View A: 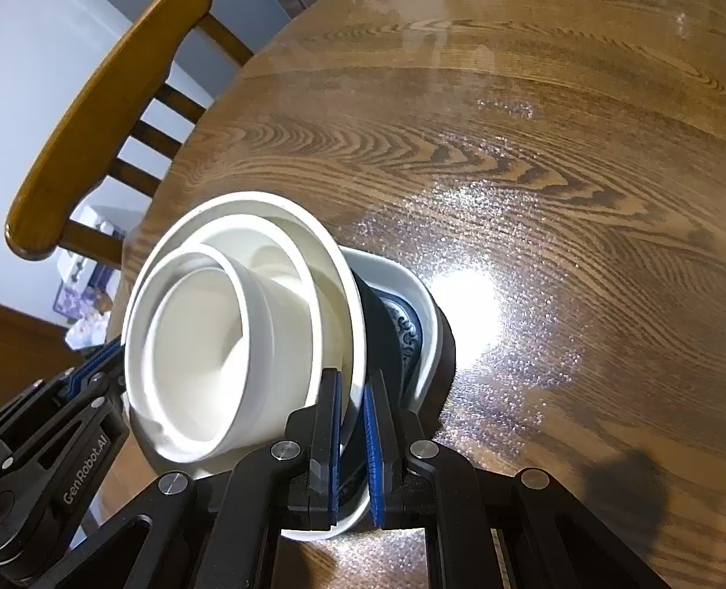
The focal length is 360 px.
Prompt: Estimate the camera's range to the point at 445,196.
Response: 0.196 meters.

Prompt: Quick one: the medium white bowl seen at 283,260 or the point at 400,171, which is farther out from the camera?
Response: The point at 400,171.

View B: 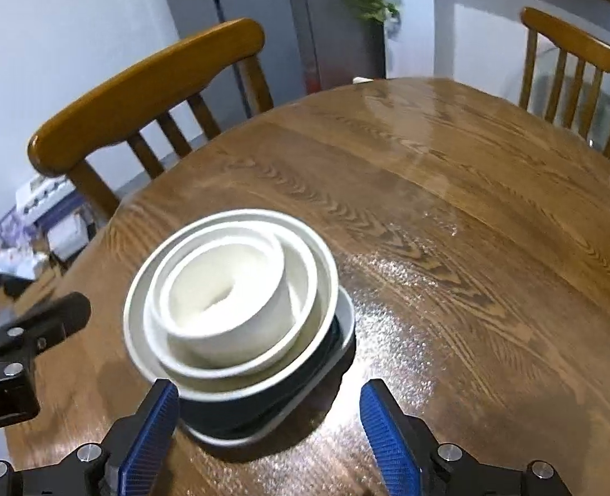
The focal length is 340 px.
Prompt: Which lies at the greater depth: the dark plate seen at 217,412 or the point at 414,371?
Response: The point at 414,371.

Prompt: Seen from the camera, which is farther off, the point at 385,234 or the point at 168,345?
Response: The point at 385,234.

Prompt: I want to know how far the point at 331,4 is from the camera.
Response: 0.981 meters.

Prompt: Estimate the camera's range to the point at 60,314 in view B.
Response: 0.121 meters.

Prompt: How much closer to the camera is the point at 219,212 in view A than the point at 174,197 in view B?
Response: 0.232 meters.

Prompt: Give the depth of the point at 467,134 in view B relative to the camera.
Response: 0.409 meters.

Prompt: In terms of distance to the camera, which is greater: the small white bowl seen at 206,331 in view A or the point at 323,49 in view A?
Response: The point at 323,49 in view A.

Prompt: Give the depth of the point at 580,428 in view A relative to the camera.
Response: 0.133 meters.

